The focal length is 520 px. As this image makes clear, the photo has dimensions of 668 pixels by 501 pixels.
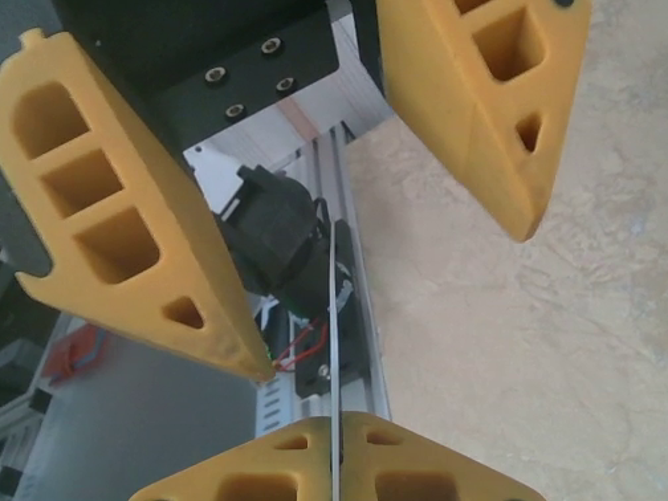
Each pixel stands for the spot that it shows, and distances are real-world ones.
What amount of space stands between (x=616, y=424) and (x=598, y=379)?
0.030m

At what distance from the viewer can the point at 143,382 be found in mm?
617

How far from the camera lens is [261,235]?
406 millimetres

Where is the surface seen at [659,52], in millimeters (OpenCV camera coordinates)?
(288, -175, 457)

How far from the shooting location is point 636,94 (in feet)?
1.447

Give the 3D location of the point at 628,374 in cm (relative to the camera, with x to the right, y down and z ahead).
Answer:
(17.6, 7.4, 30.8)

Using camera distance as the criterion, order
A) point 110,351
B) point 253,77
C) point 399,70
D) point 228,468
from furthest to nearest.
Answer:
1. point 110,351
2. point 253,77
3. point 399,70
4. point 228,468

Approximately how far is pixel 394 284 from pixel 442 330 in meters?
0.077

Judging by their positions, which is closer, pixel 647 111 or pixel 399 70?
pixel 399 70

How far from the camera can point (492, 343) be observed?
375mm

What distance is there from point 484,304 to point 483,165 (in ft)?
1.062

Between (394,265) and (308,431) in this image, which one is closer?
(308,431)

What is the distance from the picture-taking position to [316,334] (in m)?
0.475

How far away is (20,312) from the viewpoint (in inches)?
124.88

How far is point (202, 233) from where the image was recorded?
0.095m

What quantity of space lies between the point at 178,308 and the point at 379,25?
0.073 m

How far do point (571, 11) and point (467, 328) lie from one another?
33.2 cm

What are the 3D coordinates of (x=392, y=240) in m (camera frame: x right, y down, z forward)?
(0.058, -0.010, 0.511)

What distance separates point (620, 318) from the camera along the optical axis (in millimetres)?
331

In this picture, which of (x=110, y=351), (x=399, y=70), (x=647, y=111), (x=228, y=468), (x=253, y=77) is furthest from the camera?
(x=110, y=351)

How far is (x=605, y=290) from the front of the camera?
350 mm

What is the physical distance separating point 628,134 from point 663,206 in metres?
0.086

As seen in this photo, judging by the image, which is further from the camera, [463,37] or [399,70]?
[399,70]
